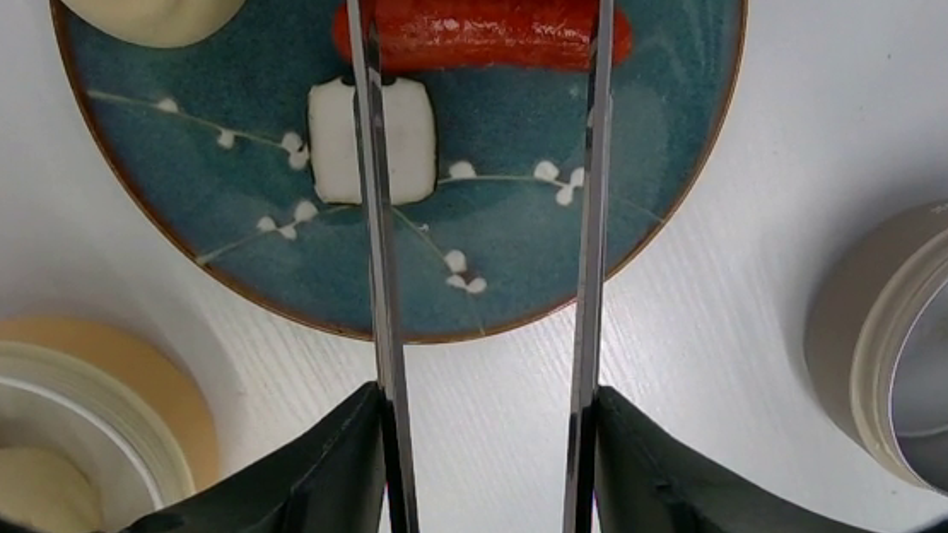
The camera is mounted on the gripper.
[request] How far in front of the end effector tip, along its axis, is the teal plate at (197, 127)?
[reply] 10.6 cm
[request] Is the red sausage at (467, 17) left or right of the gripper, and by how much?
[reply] Left 0.9 cm
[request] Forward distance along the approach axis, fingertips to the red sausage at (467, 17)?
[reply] 11.9 cm
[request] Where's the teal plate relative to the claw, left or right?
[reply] Left
